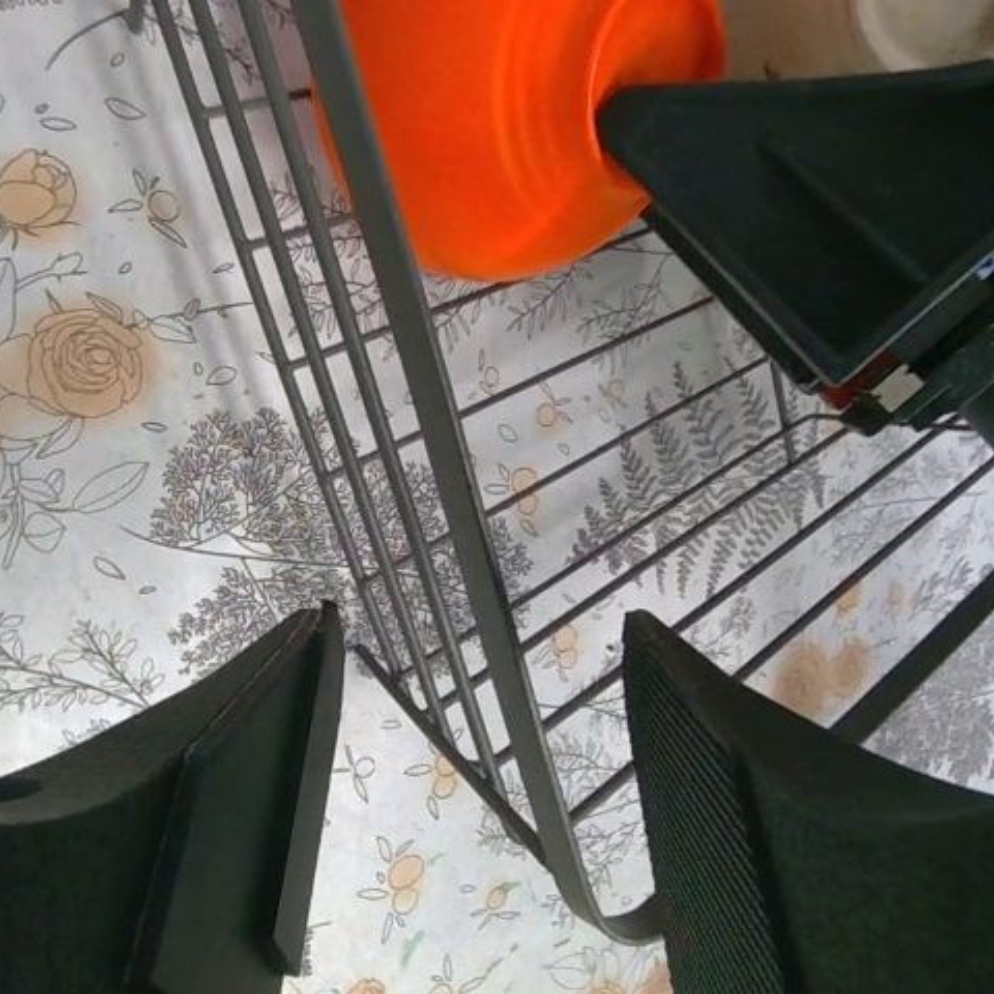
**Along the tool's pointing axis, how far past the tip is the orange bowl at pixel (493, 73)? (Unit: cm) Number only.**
10.3

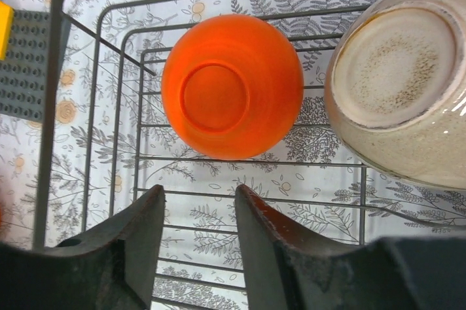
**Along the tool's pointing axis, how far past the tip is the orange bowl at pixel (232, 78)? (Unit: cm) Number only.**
6.8

